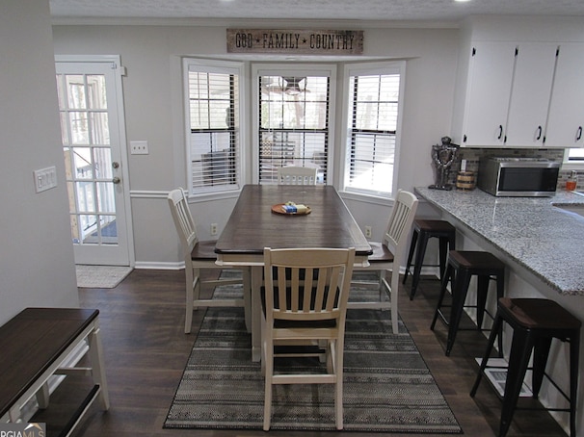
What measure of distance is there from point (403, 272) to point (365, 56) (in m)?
2.13

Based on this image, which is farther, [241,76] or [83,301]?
[241,76]

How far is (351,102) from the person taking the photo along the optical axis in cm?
446

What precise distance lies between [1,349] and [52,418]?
0.65 m

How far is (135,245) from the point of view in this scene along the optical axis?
438 centimetres

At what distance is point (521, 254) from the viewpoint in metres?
2.29

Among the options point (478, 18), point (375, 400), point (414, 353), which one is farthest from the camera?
point (478, 18)

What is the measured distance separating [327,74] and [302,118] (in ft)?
1.70

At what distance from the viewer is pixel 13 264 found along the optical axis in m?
2.13

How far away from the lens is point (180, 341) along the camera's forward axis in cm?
306

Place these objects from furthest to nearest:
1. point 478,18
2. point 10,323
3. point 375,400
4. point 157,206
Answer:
point 157,206 > point 478,18 > point 375,400 > point 10,323

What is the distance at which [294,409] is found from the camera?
2393mm

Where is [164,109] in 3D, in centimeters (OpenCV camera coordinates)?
(-121, -104, 407)

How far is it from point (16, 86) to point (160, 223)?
2292mm

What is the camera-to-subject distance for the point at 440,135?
4.15 m

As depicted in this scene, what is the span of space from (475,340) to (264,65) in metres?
3.22

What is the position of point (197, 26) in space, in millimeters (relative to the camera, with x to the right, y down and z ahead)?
(-868, -1758, 3920)

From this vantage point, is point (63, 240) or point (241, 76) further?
point (241, 76)

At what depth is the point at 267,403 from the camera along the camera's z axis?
7.32ft

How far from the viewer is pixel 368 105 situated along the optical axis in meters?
4.38

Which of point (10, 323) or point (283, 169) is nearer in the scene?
point (10, 323)

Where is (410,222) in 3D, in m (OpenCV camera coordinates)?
(0.82, 0.03, 3.00)

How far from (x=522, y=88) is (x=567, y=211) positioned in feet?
3.72
